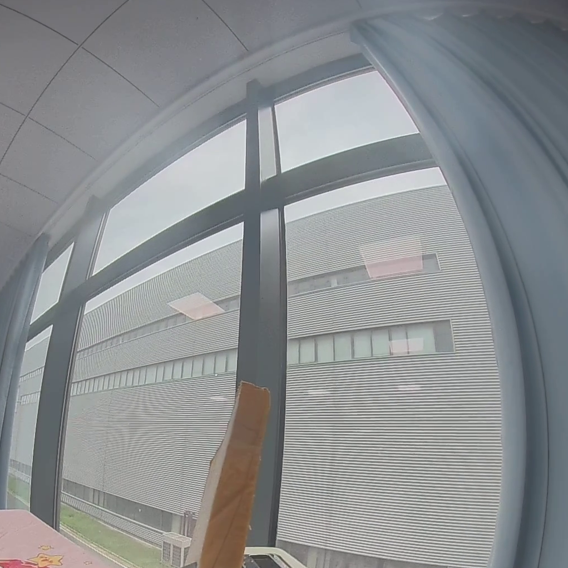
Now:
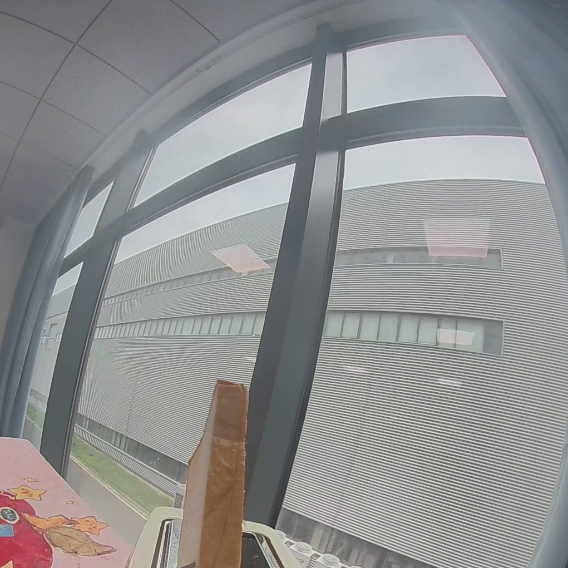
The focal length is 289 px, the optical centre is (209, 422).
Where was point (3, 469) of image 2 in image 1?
[15, 541]
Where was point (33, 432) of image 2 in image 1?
[15, 502]
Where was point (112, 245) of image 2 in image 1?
[77, 310]
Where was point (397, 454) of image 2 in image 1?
[367, 470]
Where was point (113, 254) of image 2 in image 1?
[79, 319]
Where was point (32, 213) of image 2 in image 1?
out of view
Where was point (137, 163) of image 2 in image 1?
[92, 229]
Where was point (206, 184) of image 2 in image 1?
[163, 250]
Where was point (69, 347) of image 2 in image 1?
[47, 413]
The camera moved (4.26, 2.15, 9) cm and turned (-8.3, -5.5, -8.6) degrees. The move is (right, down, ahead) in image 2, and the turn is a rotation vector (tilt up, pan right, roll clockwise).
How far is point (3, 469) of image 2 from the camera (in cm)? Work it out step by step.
Same point in image 1: (15, 541)
Lens distortion: too large to triangulate
Depth by eye ≈ 63.0 cm
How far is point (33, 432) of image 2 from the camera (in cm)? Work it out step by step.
Same point in image 1: (15, 502)
Lens distortion: too large to triangulate
Depth by eye ≈ 210.1 cm
